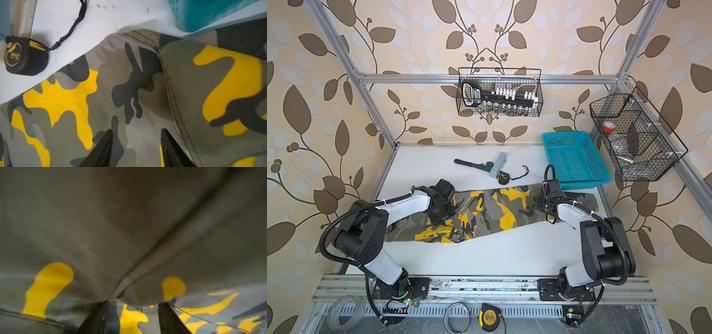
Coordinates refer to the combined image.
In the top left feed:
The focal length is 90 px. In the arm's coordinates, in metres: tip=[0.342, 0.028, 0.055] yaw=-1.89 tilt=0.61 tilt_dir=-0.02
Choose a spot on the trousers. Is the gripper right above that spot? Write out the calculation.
Trousers: at (129, 86)
Spot straight below the gripper: (141, 121)
Error right in the picture ≈ -0.015 m
Error up in the picture ≈ 0.048 m
Picture right, in the arm's axes = (cos(yaw), sin(yaw)) = (cos(-1.89), sin(-1.89)) = (-0.314, -0.949)
Picture up, in the arm's axes = (-sin(yaw), cos(yaw)) = (0.949, -0.314)
Move = error right * picture right + error up * picture up = -0.015 * (-0.314, -0.949) + 0.048 * (0.949, -0.314) = (0.050, -0.001) m
New position = tip + move = (0.342, 0.028) + (0.050, -0.001) = (0.392, 0.027) m
Distance to move = sqrt(0.050^2 + (-0.001)^2) = 0.050 m
Lined up (within 0.02 m)? 0.050 >= 0.02, so no
